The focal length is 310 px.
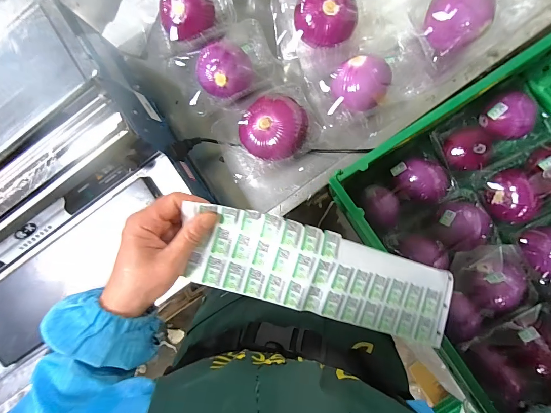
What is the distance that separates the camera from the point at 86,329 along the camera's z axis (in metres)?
0.259

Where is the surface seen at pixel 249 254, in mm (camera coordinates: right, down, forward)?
(-24, 46, 293)

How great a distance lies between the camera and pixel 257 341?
316 millimetres

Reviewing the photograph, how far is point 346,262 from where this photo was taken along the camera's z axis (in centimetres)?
29.3

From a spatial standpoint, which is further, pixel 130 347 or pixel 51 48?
pixel 51 48

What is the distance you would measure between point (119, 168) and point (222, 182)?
0.223 m

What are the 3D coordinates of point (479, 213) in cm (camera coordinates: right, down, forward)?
(33.3, 1.1, 49.7)

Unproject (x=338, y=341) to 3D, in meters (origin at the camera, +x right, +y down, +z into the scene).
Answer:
(0.070, 0.149, 0.337)

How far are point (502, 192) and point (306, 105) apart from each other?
1.178 feet

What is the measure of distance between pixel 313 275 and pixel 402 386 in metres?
0.148

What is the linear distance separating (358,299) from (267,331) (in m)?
0.104

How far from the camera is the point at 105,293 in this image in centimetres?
27.4

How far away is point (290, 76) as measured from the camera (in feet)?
1.920

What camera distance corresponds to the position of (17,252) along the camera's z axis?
0.512m

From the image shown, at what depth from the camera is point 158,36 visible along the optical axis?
1.924ft

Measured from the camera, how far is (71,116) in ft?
1.445

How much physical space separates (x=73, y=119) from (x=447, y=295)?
1.740 ft

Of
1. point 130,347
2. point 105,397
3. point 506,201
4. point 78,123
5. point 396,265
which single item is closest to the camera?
point 105,397

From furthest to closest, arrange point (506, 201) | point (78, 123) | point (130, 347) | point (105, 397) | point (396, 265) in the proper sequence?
point (506, 201) → point (78, 123) → point (396, 265) → point (130, 347) → point (105, 397)

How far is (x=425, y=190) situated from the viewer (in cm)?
52.1

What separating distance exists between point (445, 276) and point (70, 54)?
56.9 centimetres

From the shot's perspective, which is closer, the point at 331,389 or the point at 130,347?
the point at 331,389

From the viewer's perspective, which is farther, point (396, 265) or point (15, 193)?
point (15, 193)
